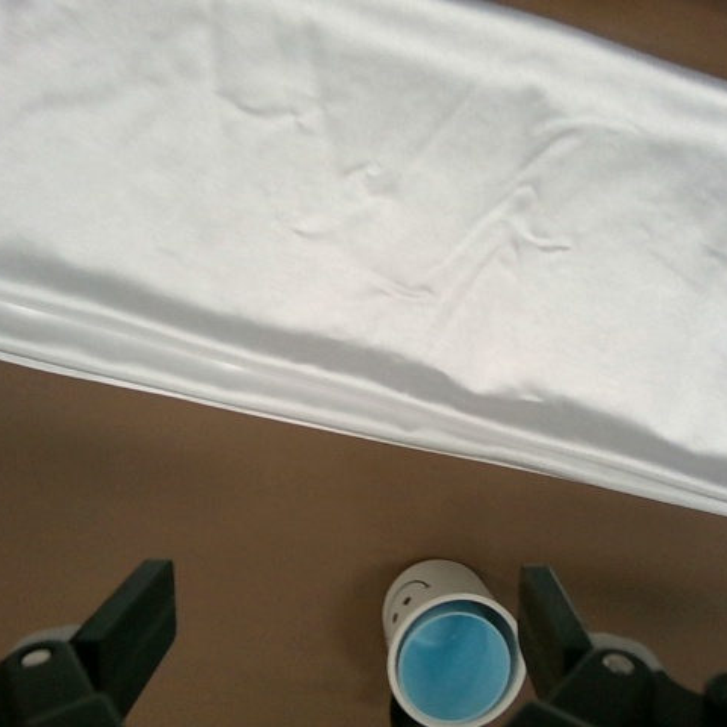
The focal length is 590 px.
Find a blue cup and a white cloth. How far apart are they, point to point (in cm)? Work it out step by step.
Blue cup: at (456, 655), depth ≈ 40.0 cm
White cloth: at (476, 230), depth ≈ 47.1 cm
Gap in the image plane ≈ 30.8 cm
Depth gap = 47.1 − 40.0 = 7.1 cm
Straight-line distance = √(gap in the image plane² + depth gap²) = √(30.8² + 7.1²) = 31.6 cm
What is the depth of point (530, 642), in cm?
13.7
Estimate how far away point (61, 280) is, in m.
0.439
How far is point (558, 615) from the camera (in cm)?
12.3
